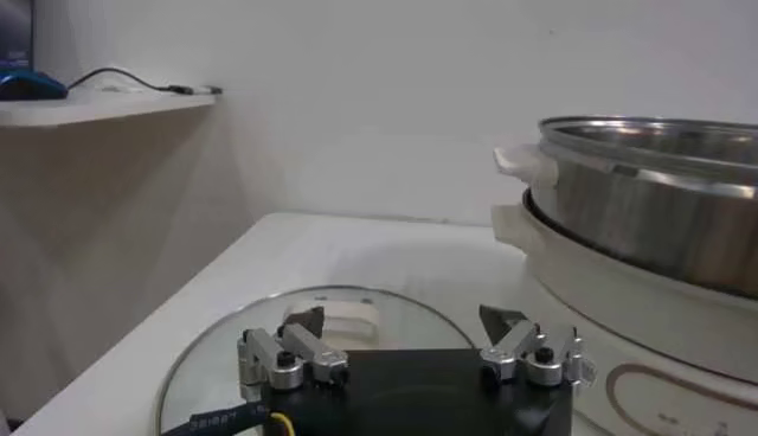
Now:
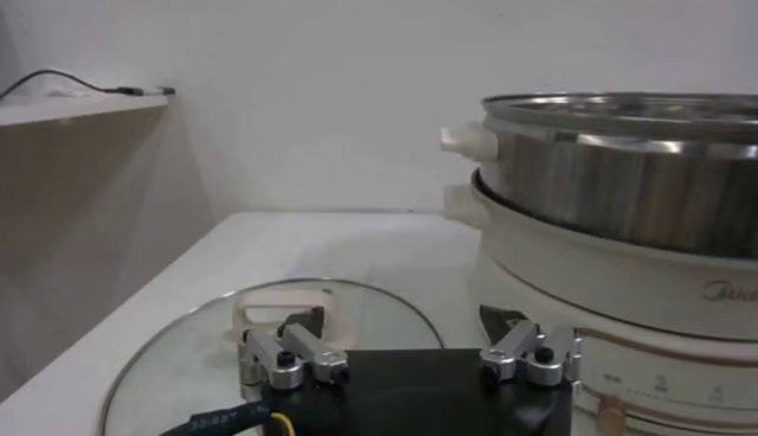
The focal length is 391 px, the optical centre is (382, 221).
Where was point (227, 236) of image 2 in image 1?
[266, 236]
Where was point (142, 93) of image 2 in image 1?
[192, 91]
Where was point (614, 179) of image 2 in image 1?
[681, 219]
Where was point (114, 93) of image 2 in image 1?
[166, 91]
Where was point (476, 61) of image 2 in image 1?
[522, 76]
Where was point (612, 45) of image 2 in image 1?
[664, 66]
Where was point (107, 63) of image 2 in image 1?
[160, 62]
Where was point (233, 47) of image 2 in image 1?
[282, 52]
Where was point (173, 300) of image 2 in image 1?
[217, 298]
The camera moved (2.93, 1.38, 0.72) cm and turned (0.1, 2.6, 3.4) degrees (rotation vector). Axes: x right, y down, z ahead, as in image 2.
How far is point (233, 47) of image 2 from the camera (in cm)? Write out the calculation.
Same point in image 1: (282, 52)
Lens distortion: small
Corrected for the turn = (282, 52) rotated by (-0.1, -2.6, -3.4) degrees = (253, 57)
Shift in x = 253 - 233 = 20 px
Pixels from centre = 253 - 382 = -129 px
Depth = (focal length · move right - pixels from centre · move ahead) / shift = (391 · 2.93 - (-129) · 0.72) / 20 = (1145.63 - (-92.88)) / 20 = 1238.51 / 20 = 61.9 cm
